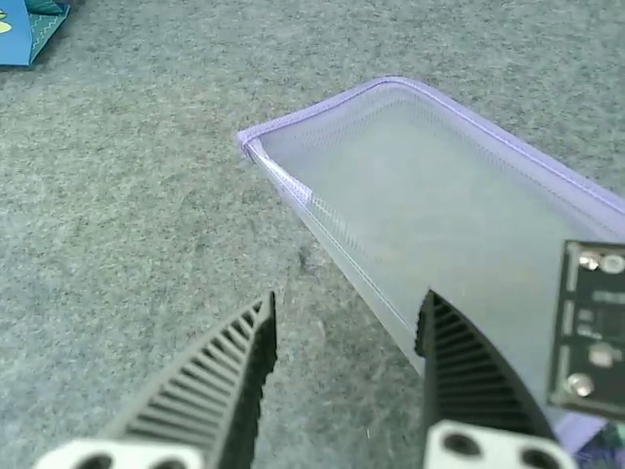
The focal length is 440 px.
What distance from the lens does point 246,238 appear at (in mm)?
251

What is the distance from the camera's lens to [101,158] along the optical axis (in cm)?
29.0

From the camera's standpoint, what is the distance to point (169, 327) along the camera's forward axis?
22.7cm

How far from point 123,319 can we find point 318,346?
4.06 inches

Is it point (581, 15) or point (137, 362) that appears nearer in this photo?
point (137, 362)

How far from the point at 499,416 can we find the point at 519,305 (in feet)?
0.493

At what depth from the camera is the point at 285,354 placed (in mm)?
216

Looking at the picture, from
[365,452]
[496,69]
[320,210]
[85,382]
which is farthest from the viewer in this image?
[496,69]

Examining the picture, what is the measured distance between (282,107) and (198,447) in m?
0.262

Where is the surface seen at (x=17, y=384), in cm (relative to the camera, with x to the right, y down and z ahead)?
(-14.5, 7.4, 21.7)

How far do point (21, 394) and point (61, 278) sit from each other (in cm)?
6.2

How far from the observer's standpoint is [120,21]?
1.203 ft

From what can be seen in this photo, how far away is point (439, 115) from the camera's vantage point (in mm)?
290

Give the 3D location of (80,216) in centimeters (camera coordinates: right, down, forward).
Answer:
(-13.9, -1.1, 26.7)

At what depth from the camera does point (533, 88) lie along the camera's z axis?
0.298m

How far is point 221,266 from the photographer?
0.243 metres

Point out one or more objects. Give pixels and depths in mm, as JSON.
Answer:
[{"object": "pouch", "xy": [420, 195], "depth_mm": 259}]

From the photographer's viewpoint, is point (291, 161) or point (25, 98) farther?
point (25, 98)
